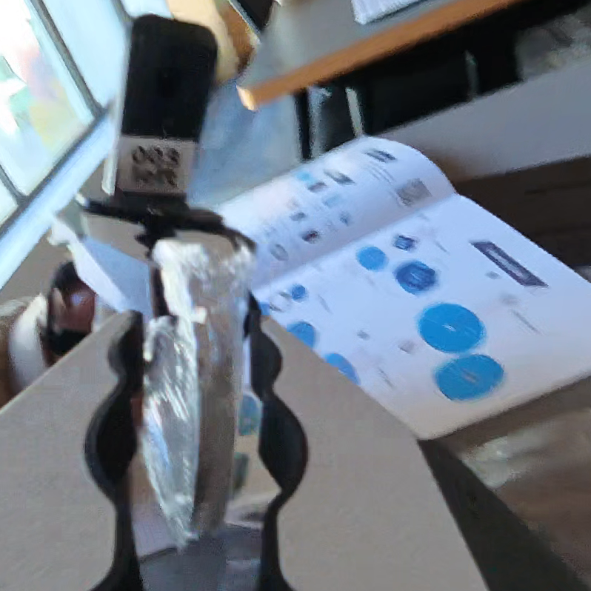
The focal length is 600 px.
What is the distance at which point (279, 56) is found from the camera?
1.14m

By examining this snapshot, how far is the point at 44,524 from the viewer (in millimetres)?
71

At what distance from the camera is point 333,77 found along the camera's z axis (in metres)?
1.03

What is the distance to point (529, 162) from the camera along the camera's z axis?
497mm

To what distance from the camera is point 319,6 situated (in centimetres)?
136.5

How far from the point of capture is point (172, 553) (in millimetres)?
291

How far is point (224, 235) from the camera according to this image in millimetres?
282

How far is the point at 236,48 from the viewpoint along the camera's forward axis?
4.98 meters

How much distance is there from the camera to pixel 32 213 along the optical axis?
2.75 m
